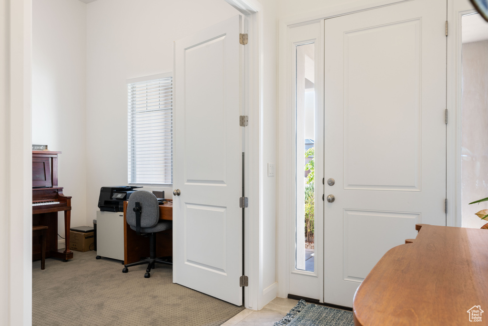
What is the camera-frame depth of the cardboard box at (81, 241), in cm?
424.2
